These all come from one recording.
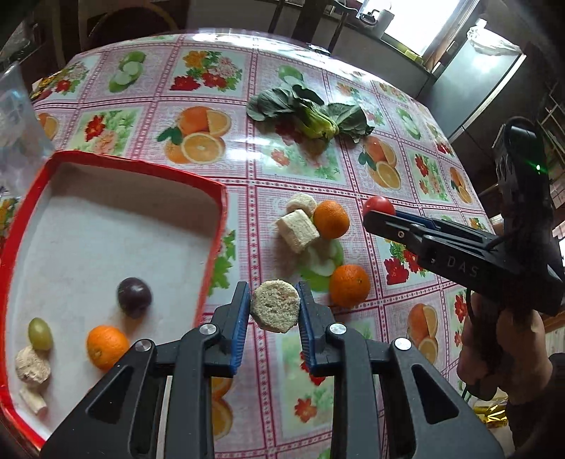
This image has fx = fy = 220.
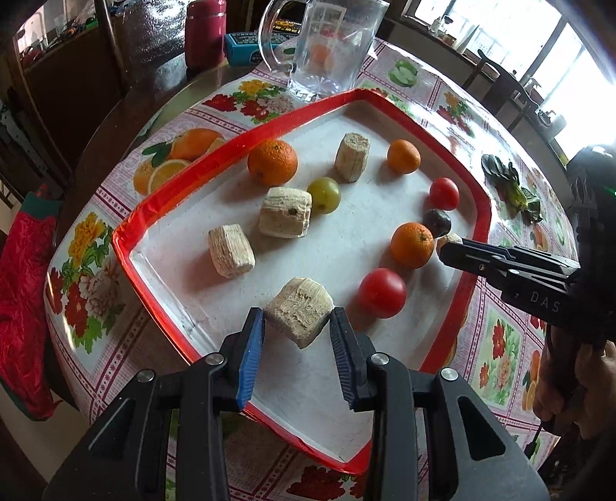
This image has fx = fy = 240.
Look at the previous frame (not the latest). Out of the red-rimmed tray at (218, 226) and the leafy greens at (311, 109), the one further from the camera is the leafy greens.
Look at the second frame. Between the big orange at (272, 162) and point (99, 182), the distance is seven inches.
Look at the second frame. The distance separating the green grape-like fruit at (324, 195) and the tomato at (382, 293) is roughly three inches.
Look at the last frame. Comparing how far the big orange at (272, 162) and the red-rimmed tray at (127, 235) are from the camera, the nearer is the red-rimmed tray.
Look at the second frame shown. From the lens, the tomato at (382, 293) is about five inches away.
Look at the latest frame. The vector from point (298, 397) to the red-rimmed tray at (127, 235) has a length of six inches.
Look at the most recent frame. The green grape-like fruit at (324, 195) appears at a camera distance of six inches.
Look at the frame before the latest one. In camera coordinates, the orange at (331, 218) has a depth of seven inches.
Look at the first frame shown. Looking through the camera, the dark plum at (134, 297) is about five inches away.
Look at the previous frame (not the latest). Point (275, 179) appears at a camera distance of eight inches.
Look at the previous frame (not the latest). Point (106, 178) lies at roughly six inches from the camera.
